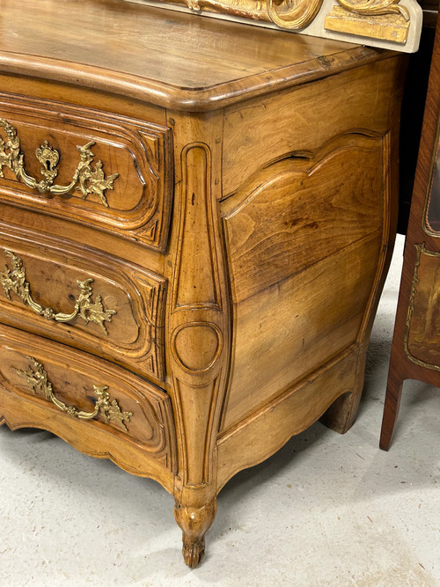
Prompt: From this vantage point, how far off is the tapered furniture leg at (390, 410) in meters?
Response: Roughly 2.5 metres

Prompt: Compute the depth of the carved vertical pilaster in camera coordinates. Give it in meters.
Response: Roughly 2.0 metres

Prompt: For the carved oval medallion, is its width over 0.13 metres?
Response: Nope

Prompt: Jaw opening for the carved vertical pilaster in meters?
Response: Roughly 0.1 metres

